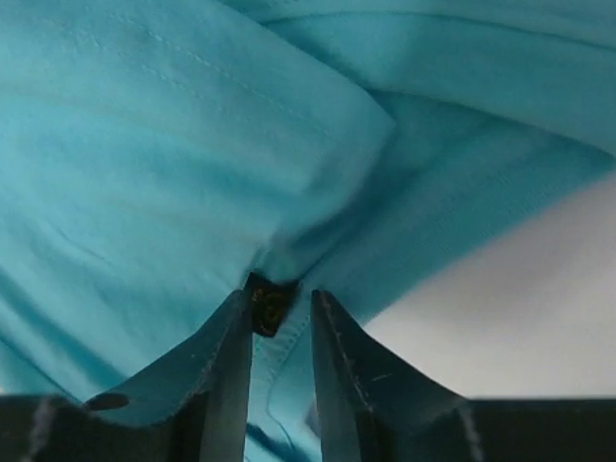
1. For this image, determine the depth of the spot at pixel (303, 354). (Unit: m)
0.165 m
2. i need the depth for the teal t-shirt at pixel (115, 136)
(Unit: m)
0.141 m
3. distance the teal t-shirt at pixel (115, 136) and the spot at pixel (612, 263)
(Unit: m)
0.127 m
